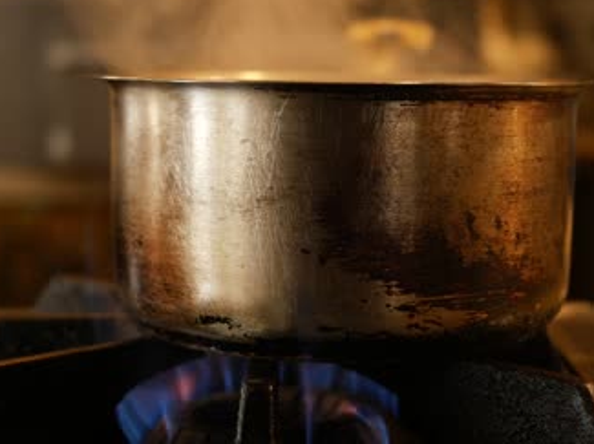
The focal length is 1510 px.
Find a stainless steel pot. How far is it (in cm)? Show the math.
Location: (342, 209)
Endpoints: (116, 205), (569, 212)
Size in the image = sqrt((569 - 116)^2 + (212 - 205)^2) = 453 px
Physical size: about 19.5 cm
Depth = focal length * physical size / size in the image = 1510 * 19.5 / 453 = 65.0 cm
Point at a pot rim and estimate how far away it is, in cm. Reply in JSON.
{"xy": [355, 79], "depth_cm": 66.6}
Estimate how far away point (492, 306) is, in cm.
66.3
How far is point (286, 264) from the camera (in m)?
0.64
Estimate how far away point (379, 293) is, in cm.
64.3
